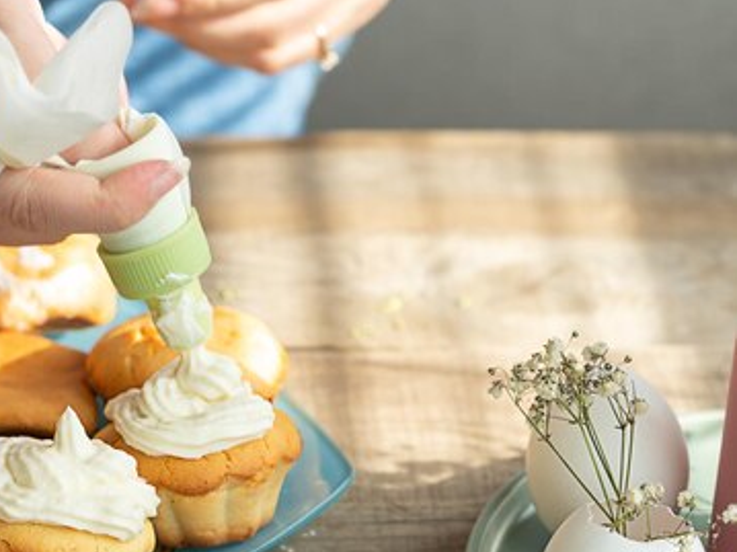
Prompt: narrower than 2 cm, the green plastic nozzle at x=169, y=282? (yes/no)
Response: no

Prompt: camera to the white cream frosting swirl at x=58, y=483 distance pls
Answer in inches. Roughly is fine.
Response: around 33 in

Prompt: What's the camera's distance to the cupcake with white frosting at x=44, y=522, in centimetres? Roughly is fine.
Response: around 83 cm

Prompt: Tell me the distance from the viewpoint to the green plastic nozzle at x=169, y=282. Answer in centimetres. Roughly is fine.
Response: around 82 cm

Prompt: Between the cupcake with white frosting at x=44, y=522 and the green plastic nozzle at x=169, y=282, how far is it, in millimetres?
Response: around 79 mm

